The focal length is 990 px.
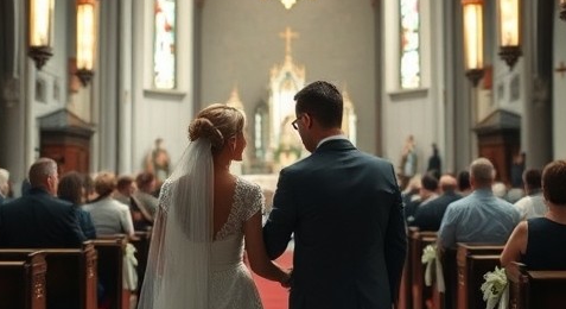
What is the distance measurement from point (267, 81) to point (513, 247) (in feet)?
77.6

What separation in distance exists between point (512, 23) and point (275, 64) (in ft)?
51.5

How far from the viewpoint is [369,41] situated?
28899 mm

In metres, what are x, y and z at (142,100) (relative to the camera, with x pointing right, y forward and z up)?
(-3.76, 26.54, 1.45)

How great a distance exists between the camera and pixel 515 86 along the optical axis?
19946mm

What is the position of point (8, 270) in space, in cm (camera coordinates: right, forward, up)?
(-159, 577, -67)

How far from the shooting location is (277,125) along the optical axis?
26.5 m

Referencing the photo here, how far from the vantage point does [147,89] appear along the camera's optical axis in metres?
26.9

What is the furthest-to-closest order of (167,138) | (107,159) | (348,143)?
(167,138)
(107,159)
(348,143)

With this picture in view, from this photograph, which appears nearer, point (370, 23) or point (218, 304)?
point (218, 304)

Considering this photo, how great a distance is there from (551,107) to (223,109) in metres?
12.6

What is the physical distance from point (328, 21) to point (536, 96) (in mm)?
13612

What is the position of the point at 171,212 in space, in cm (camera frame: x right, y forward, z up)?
(-48, 424, -25)

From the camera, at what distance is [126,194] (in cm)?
1160

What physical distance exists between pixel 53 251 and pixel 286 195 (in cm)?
338

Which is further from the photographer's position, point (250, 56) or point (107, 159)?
point (250, 56)

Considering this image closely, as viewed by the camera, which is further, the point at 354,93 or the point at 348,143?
the point at 354,93

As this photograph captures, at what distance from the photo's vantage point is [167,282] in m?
4.27

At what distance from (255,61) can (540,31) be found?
45.4ft

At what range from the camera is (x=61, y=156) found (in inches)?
790

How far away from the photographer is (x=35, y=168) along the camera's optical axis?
6903 millimetres

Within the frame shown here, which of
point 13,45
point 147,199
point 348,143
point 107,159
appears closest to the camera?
point 348,143

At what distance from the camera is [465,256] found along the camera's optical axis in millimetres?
6562
